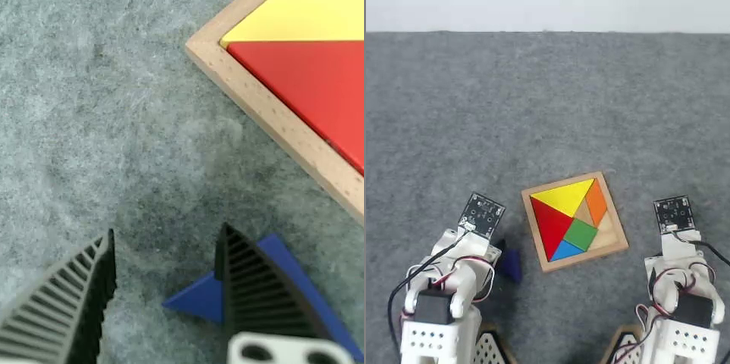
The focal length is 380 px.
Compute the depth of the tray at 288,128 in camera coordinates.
13.8 cm
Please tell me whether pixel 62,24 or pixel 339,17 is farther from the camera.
pixel 62,24
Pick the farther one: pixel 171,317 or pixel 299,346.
pixel 171,317
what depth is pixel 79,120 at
15.7 cm
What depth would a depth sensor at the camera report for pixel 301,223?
14.0 cm
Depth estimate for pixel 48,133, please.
15.8 cm
